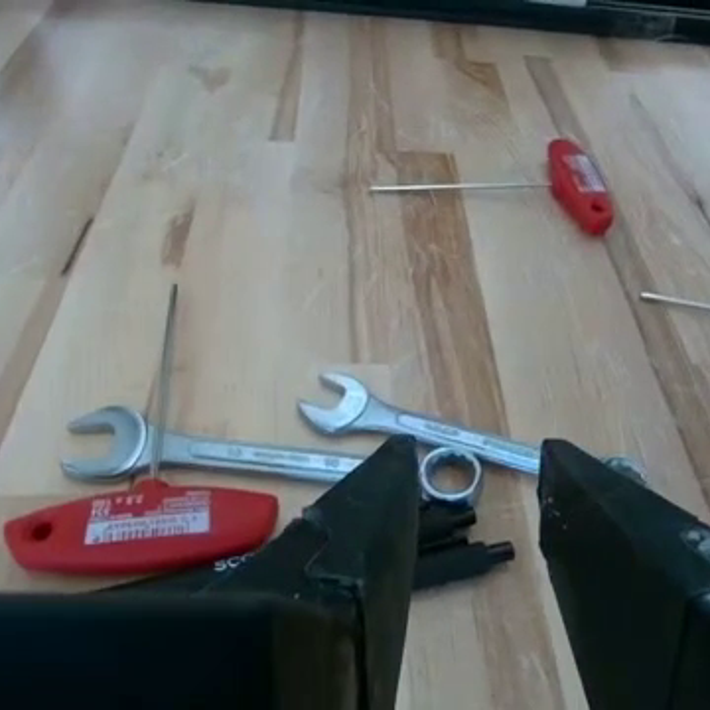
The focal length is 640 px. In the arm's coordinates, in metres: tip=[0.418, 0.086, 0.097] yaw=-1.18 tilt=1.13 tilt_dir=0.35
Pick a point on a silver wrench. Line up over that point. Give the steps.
Silver wrench: at (359, 415)
Going straight down, the gripper lands at: (424, 671)
Offset right in the image ≈ -0.025 m
Offset up in the image ≈ 0.084 m
Image right, in the arm's axes = (cos(yaw), sin(yaw)) = (cos(-1.18), sin(-1.18)) = (0.381, -0.925)
Image up, in the arm's axes = (-sin(yaw), cos(yaw)) = (0.925, 0.381)
Move = offset right * image right + offset up * image up = -0.025 * (0.381, -0.925) + 0.084 * (0.925, 0.381) = (0.068, 0.055) m
Target = tip + move = (0.418, 0.086) + (0.068, 0.055) = (0.486, 0.141) m
Length of the move = sqrt(0.068^2 + 0.055^2) = 0.087 m
Lined up to begin with (within 0.02 m)? 0.087 >= 0.02, so no
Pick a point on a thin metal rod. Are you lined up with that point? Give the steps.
Thin metal rod: at (649, 296)
Going straight down, the gripper lands at: (424, 671)
Offset right in the image ≈ 0.105 m
Offset up in the image ≈ 0.165 m
Image right, in the arm's axes = (cos(yaw), sin(yaw)) = (cos(-1.18), sin(-1.18)) = (0.381, -0.925)
Image up, in the arm's axes = (-sin(yaw), cos(yaw)) = (0.925, 0.381)
Move = offset right * image right + offset up * image up = 0.105 * (0.381, -0.925) + 0.165 * (0.925, 0.381) = (0.193, -0.034) m
Target = tip + move = (0.418, 0.086) + (0.193, -0.034) = (0.611, 0.052) m
Length of the move = sqrt(0.193^2 + (-0.034)^2) = 0.196 m
Lined up (within 0.02 m)? 0.196 >= 0.02, so no
